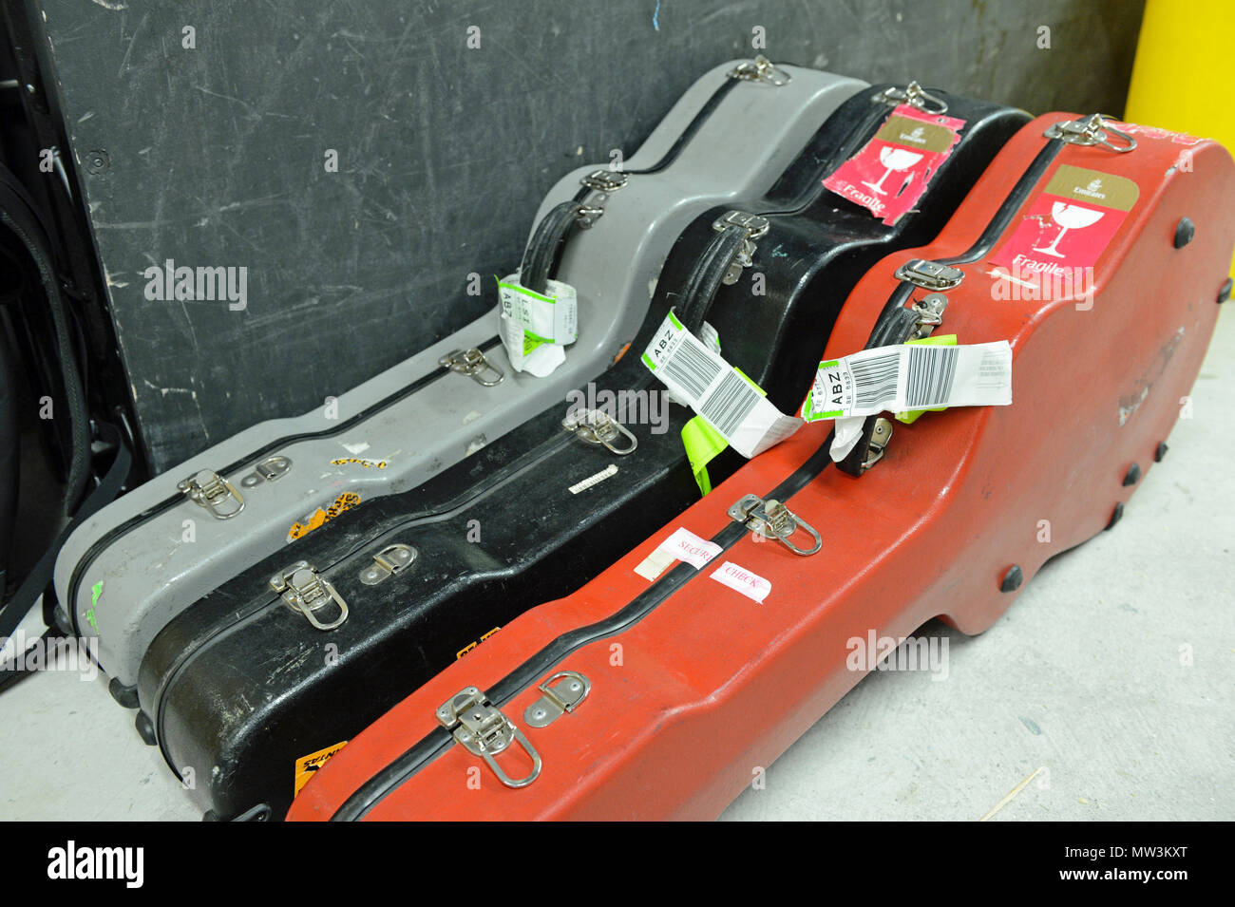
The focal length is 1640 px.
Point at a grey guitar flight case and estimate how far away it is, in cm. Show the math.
Pixel: (437, 379)
Endpoints: (79, 632), (839, 77)
Apparent span = √((839 − 79)² + (632 − 77)²) = 941 px
Physical span ≈ 83.7 cm
Depth = focal length × physical span ÷ apparent span = 1640 × 83.7 ÷ 941 = 145.9 cm
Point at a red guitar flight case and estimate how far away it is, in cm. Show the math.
Pixel: (881, 528)
Endpoints: (288, 817), (1229, 202)
Apparent span = √((1229 − 288)² + (817 − 202)²) = 1124 px
Physical span ≈ 88.0 cm
Depth = focal length × physical span ÷ apparent span = 1640 × 88.0 ÷ 1124 = 128.4 cm
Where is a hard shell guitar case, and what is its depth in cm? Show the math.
Pixel: (515, 494)
Endpoints: (176, 765), (1016, 111)
Apparent span = √((1016 − 176)² + (765 − 111)²) = 1065 px
Physical span ≈ 84.5 cm
Depth = focal length × physical span ÷ apparent span = 1640 × 84.5 ÷ 1065 = 130.1 cm
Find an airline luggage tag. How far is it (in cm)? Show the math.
Pixel: (905, 386)
Endpoints: (802, 407), (1009, 363)
Apparent span = √((1009 − 802)² + (407 − 363)²) = 212 px
Physical span ≈ 16.3 cm
Depth = focal length × physical span ÷ apparent span = 1640 × 16.3 ÷ 212 = 126.1 cm
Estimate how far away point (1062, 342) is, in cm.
130.5
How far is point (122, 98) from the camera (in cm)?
130.8
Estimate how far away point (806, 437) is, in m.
1.36
